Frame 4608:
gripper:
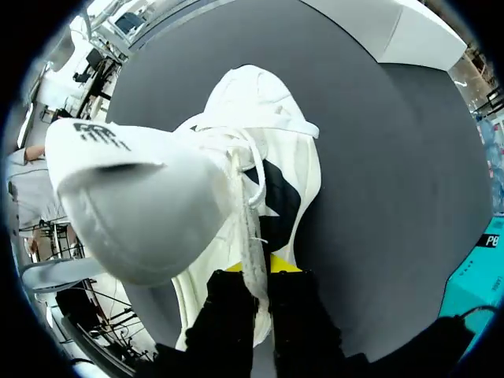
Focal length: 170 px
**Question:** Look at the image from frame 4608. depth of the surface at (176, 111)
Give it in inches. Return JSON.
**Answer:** {"value_in": 8.9}

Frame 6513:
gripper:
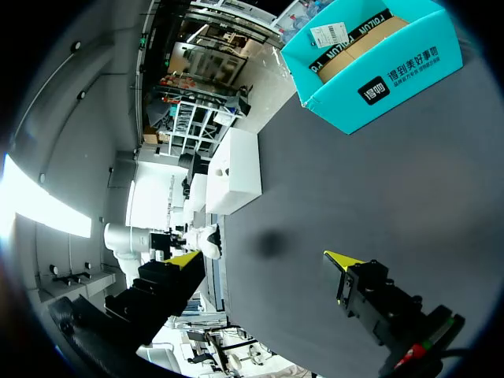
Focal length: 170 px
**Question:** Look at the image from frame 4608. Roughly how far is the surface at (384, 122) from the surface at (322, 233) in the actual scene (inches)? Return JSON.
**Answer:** {"value_in": 6.7}

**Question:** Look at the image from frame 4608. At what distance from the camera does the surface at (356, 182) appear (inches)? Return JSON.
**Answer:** {"value_in": 6.7}

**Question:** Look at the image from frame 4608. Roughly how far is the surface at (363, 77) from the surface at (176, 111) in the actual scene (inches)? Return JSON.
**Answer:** {"value_in": 12.0}

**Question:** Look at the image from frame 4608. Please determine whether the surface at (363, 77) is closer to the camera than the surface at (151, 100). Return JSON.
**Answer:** {"value": true}

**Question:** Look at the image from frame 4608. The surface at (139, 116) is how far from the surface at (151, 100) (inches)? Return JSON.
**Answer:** {"value_in": 1.7}

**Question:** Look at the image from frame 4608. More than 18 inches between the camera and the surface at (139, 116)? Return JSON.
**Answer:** {"value": false}

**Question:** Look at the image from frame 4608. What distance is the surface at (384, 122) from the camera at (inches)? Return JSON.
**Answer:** {"value_in": 6.4}

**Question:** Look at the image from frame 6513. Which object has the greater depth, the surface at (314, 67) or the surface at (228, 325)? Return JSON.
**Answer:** {"value": "surface at (228, 325)"}

